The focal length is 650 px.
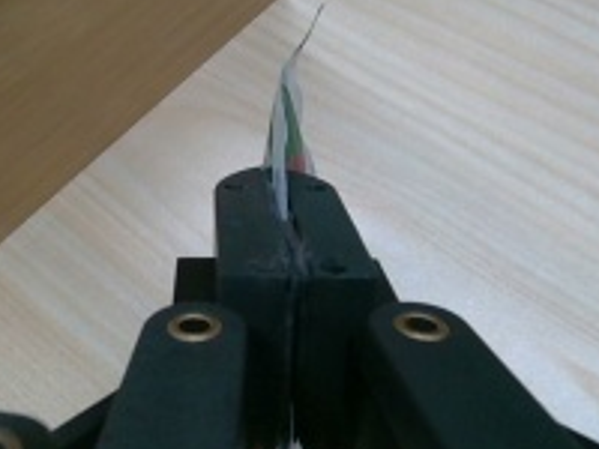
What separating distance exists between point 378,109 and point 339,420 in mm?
128

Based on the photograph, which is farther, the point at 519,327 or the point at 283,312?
the point at 519,327

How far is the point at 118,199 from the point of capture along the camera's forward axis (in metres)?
0.172

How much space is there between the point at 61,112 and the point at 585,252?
0.141 m

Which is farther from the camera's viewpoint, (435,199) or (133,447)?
(435,199)

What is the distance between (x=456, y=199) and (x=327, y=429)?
11.3cm

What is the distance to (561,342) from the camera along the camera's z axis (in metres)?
0.171

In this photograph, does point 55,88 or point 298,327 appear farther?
point 55,88

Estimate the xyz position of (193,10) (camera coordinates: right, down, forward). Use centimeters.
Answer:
(-2.9, -5.9, 17.4)

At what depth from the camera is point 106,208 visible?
0.171m

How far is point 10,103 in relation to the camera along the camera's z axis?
13.2 cm

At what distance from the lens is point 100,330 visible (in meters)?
0.155

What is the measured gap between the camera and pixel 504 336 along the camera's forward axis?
170 millimetres

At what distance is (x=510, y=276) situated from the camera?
0.178 m

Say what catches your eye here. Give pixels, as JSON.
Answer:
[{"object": "thin tea bag packet", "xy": [286, 130]}]

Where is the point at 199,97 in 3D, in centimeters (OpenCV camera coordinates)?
(-3.0, -3.8, 19.2)

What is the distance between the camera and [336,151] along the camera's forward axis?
18.9 centimetres
